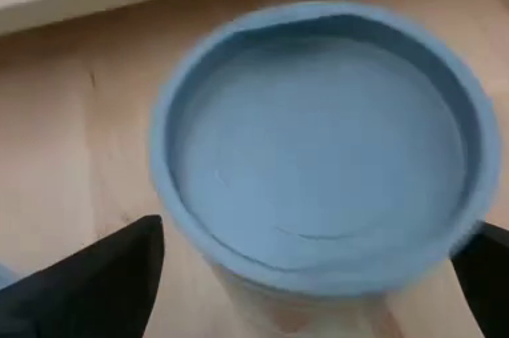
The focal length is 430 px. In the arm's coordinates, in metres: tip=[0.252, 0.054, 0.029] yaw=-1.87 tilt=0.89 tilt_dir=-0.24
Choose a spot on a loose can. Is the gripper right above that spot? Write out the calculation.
Loose can: at (323, 168)
Where the gripper would land: (316, 229)
Gap right in the picture ≈ 0.002 m
Gap up in the picture ≈ 0.002 m
Picture right, in the arm's axes = (cos(yaw), sin(yaw)) = (cos(-1.87), sin(-1.87)) = (-0.295, -0.956)
Picture up, in the arm's axes = (-sin(yaw), cos(yaw)) = (0.956, -0.295)
Move = gap right × picture right + gap up × picture up = 0.002 × (-0.295, -0.956) + 0.002 × (0.956, -0.295) = (0.001, -0.003) m
New position = tip + move = (0.252, 0.054) + (0.001, -0.003) = (0.253, 0.051) m
Distance to move = √(0.001² + (-0.003)²) = 0.003 m
Lined up (within 0.02 m)? 0.003 < 0.02, so yes
